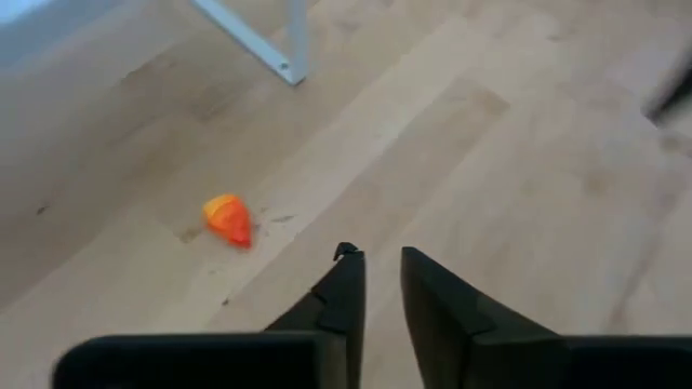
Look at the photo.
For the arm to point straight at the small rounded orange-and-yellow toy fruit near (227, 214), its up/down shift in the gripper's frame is 2.5 centimetres down.
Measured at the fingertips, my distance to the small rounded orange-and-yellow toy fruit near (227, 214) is 13.0 centimetres.
